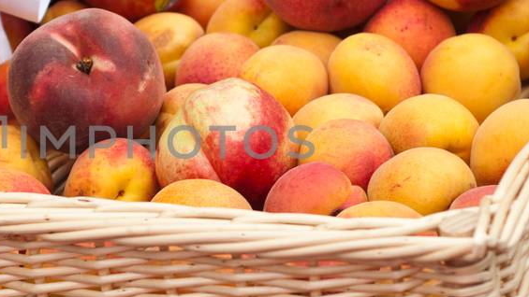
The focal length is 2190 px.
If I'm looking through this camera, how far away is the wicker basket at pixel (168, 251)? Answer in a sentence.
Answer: From the viewpoint of this photo, the wicker basket at pixel (168, 251) is 91.8cm away.
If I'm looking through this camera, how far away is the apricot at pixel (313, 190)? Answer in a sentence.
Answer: From the viewpoint of this photo, the apricot at pixel (313, 190) is 99.6cm away.
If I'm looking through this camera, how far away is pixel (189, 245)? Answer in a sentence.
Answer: From the viewpoint of this photo, pixel (189, 245) is 90.6cm away.
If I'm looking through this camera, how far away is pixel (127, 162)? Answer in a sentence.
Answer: From the viewpoint of this photo, pixel (127, 162) is 104.3cm away.
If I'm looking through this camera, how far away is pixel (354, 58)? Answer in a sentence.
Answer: From the viewpoint of this photo, pixel (354, 58) is 111.3cm away.
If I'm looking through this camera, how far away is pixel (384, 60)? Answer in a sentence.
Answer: From the viewpoint of this photo, pixel (384, 60) is 110.6cm away.
